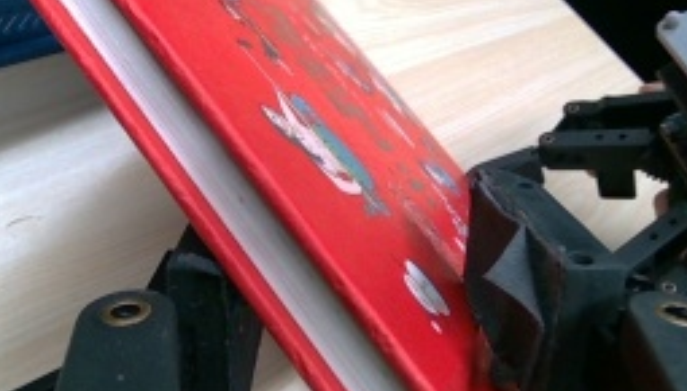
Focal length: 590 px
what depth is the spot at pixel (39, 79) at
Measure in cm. 25.1
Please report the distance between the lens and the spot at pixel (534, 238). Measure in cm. 8.7
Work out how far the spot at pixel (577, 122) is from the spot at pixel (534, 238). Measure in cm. 23.0
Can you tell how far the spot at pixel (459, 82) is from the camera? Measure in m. 0.390
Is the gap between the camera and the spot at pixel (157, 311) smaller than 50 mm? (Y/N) N
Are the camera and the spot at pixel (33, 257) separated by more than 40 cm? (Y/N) N
